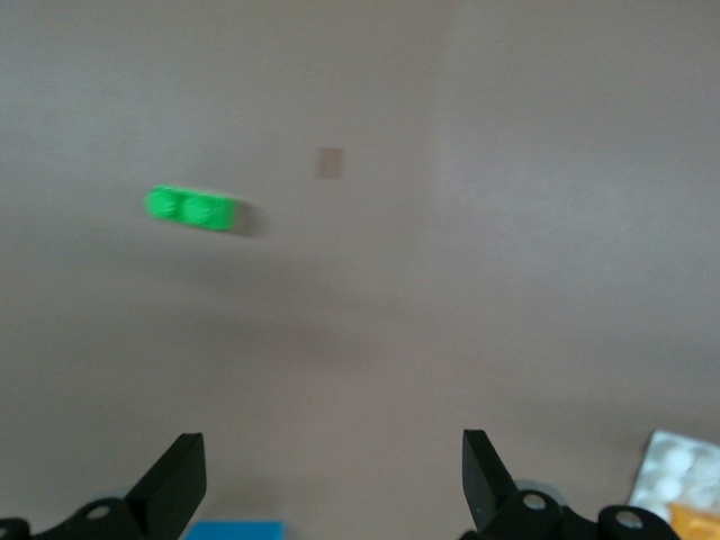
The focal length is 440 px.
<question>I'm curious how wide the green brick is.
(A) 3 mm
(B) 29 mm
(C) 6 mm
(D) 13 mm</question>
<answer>(B)</answer>
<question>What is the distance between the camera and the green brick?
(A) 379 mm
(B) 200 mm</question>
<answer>(A)</answer>
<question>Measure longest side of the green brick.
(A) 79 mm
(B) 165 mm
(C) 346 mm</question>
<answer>(A)</answer>
